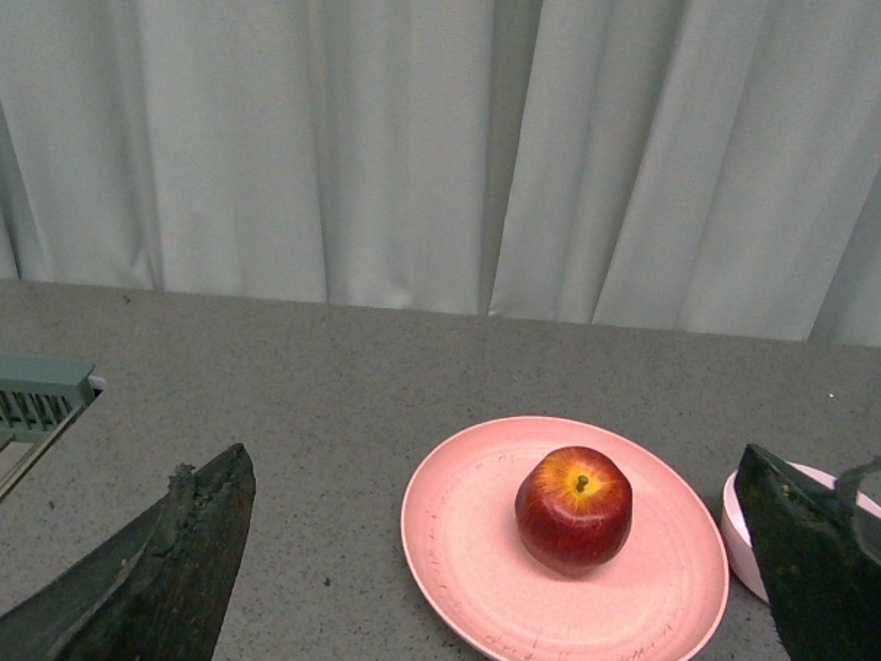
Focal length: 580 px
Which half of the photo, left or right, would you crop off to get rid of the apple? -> Right.
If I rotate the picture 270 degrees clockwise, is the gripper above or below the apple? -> Below.
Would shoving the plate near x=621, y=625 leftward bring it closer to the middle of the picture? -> Yes.
